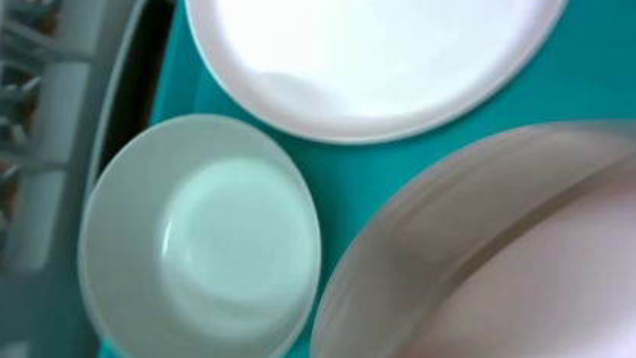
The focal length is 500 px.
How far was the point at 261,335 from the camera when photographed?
237 mm

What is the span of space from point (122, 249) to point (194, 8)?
13.1 cm

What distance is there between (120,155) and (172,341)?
0.094 m

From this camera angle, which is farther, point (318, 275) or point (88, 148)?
point (88, 148)

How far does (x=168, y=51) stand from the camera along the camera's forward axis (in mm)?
277

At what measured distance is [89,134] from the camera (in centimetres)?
25.0

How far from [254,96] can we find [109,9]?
8.3 centimetres

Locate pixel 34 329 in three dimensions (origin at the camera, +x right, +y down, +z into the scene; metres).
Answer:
(-0.140, 0.074, 0.237)

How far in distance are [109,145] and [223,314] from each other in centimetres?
10.7

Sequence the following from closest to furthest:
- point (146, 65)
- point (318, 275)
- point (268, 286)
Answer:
point (318, 275)
point (268, 286)
point (146, 65)

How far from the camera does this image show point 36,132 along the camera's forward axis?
231 millimetres

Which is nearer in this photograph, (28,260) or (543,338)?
(543,338)

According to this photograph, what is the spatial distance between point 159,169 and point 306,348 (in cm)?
11.6

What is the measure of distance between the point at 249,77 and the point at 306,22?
4.1 cm

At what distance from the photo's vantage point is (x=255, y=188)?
25.7cm

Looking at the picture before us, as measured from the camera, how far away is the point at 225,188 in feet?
0.867

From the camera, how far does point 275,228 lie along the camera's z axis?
0.251m

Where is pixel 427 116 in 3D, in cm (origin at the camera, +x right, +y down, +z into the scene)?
(4.9, -2.8, 23.0)

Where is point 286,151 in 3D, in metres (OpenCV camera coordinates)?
(-0.017, -0.014, 0.260)

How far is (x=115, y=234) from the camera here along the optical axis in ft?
0.814

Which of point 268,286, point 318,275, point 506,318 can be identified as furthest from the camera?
point 268,286

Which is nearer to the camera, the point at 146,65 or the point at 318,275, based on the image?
the point at 318,275

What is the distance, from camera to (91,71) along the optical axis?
246mm
